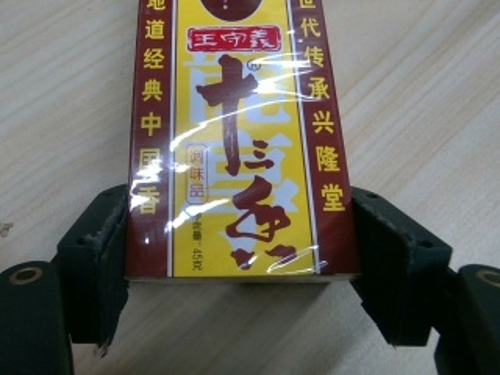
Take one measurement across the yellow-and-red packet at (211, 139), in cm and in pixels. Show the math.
Actual span ≈ 5.2 cm
Edge pixels: (132, 139), (341, 139)
Span in pixels = 341 − 132 = 209 px
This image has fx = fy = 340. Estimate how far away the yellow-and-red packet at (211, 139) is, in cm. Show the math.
Distance from the camera = focal length × actual span ÷ span in pixels = 340 × 5.2 ÷ 209 = 8.5 cm
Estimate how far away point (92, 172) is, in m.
0.114
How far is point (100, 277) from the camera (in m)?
0.065
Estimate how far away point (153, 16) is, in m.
0.095
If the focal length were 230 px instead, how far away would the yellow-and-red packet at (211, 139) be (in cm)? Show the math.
Distance from the camera = focal length × actual span ÷ span in pixels = 230 × 5.2 ÷ 209 = 5.7 cm
